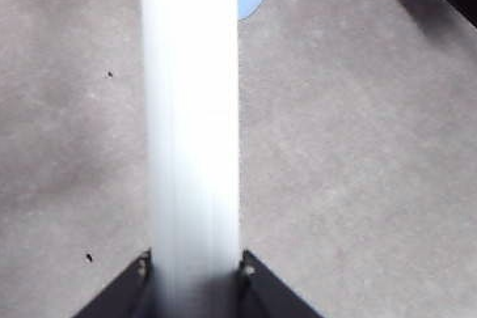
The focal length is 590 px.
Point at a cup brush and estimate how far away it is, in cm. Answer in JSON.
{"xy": [188, 72], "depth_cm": 10.9}
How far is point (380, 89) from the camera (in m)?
0.429
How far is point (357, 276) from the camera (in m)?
0.374
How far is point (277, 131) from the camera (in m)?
0.402
